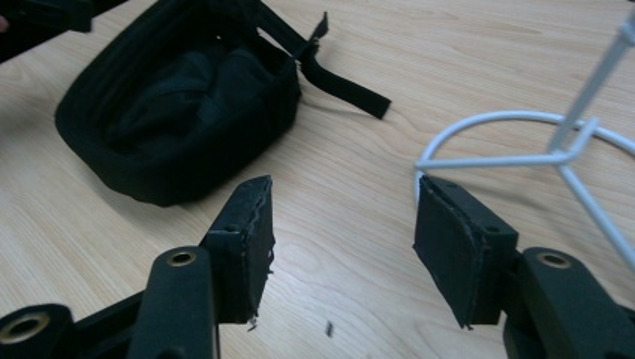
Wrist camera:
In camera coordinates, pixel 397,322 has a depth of 5.8 inches.
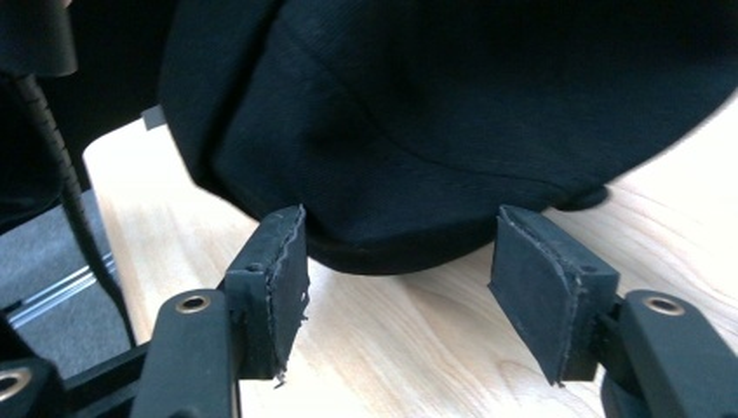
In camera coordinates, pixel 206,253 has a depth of 9.3 inches.
